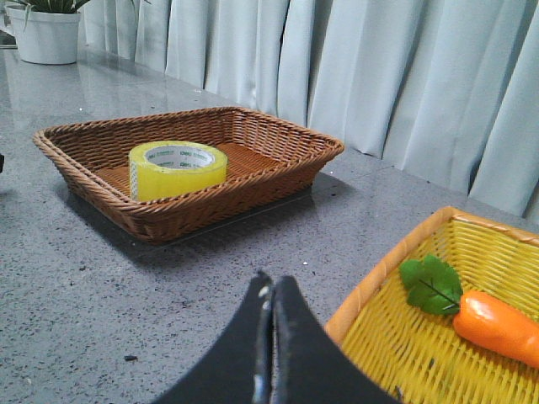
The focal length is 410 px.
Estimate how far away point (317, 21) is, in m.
0.776
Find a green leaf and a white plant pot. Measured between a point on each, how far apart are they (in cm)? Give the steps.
Green leaf: pixel (432, 284), depth ≈ 34.7 cm
White plant pot: pixel (47, 33), depth ≈ 106.4 cm
Gap in the image plane ≈ 86.0 cm
Depth gap = 106.4 − 34.7 = 71.7 cm
Distance = √(gap in the image plane² + depth gap²) = √(86.0² + 71.7²) = 112.0 cm
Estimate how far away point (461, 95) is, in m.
0.596
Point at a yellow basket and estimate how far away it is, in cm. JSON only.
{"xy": [380, 286], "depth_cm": 30.6}
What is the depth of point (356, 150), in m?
0.772
